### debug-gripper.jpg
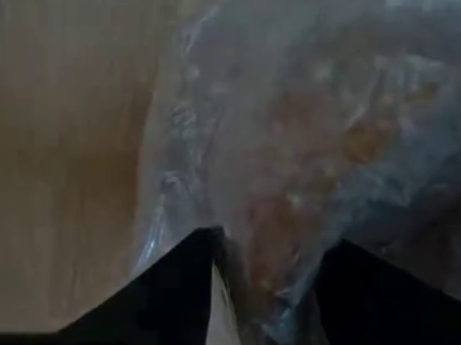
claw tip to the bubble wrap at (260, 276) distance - 0.011m
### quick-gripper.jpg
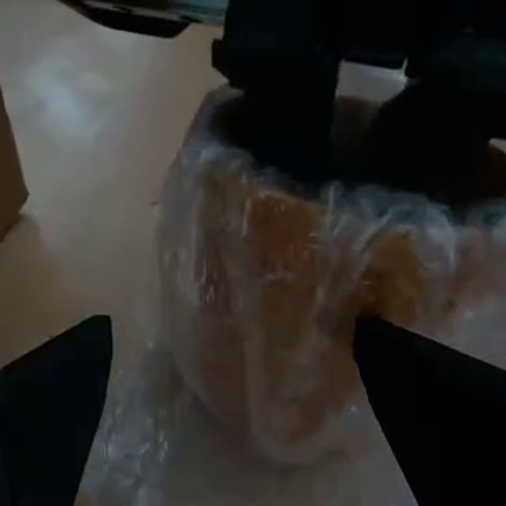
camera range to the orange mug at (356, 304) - 0.115m
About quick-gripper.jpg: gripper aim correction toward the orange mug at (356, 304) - 0.032m to the right, 0.004m up
